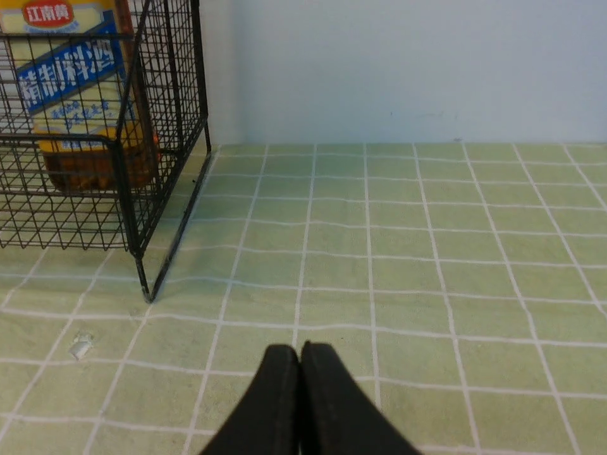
Q1. Distance, the spot at pixel (62, 96) to the spot at pixel (222, 331)?
Options: 0.10 m | 0.20 m | 0.05 m
A1. 0.20 m

Q2. Which one is less deep in the scene, the spot at pixel (177, 328) or the spot at pixel (301, 133)?
Options: the spot at pixel (177, 328) | the spot at pixel (301, 133)
A2. the spot at pixel (177, 328)

Q3. Give the depth of the spot at pixel (536, 309) relative to the camera.
Options: 0.82 m | 1.72 m | 0.39 m | 0.19 m
A3. 0.39 m

Q4. How far into the scene is the spot at pixel (456, 306), counting from the camera?
Options: 0.76 m | 0.39 m
A4. 0.39 m

Q5. Give me the depth of the spot at pixel (222, 331).
Options: 1.06 m | 1.79 m | 0.62 m | 0.37 m
A5. 0.37 m

Q6. I want to know how far the spot at pixel (62, 96) is from the camera.
Options: 0.39 m | 0.68 m
A6. 0.39 m

